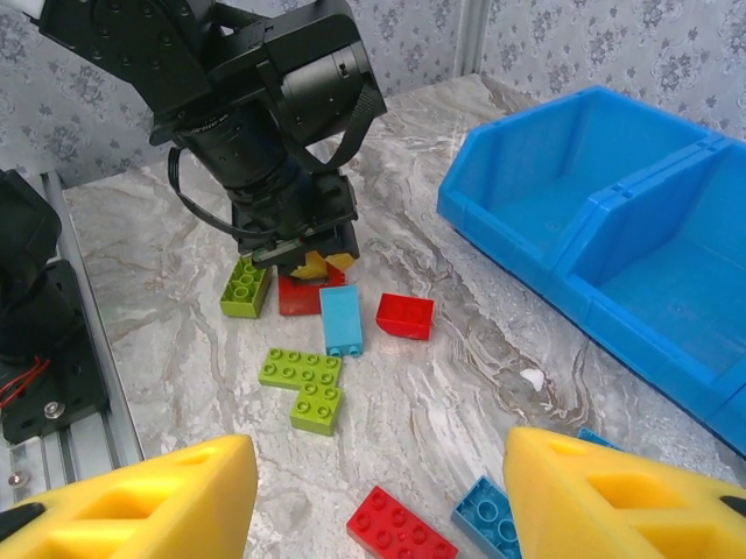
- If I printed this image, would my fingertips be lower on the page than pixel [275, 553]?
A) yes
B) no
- B
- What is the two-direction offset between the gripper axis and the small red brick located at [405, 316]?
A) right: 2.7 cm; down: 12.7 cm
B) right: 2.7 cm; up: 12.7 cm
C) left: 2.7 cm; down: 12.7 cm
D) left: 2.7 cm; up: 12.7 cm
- A
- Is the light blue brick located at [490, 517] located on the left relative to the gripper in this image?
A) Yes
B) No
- B
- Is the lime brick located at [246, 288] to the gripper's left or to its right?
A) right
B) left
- B
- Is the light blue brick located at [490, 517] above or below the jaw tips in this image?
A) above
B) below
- B
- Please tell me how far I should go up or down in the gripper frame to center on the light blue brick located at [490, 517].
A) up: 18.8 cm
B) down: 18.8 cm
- B
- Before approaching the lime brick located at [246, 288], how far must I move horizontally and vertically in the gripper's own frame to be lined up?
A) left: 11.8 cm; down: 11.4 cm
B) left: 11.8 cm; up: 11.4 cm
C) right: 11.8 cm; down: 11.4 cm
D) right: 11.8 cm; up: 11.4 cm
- A
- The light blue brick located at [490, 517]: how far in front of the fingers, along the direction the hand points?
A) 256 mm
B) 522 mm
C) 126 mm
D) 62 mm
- C
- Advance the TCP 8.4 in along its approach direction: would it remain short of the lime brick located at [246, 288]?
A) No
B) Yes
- B
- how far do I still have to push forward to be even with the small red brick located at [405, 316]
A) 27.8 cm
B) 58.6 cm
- A
